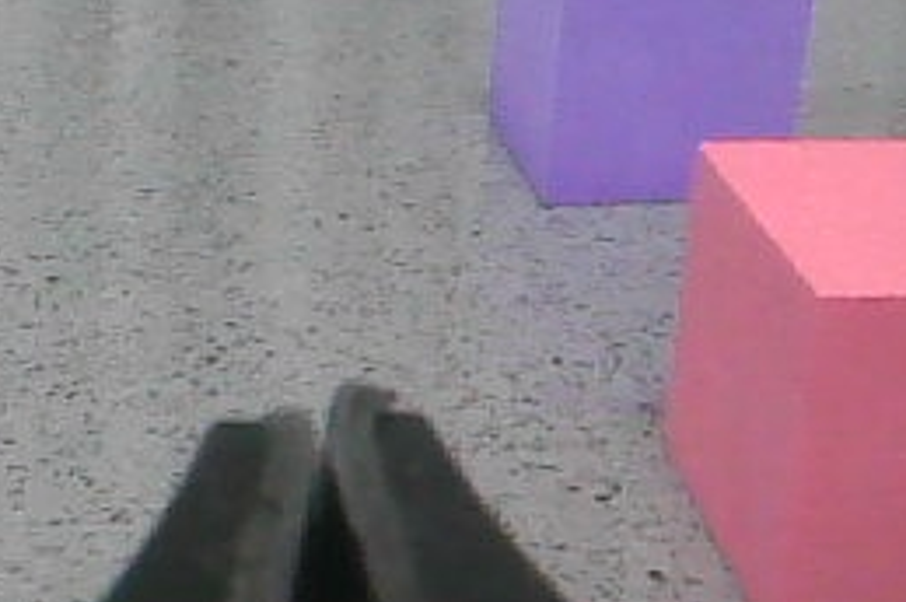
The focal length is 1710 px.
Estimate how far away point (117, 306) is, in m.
0.36
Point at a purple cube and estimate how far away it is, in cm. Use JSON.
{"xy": [648, 15], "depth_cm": 39.7}
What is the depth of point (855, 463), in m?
0.25
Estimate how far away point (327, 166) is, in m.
0.43
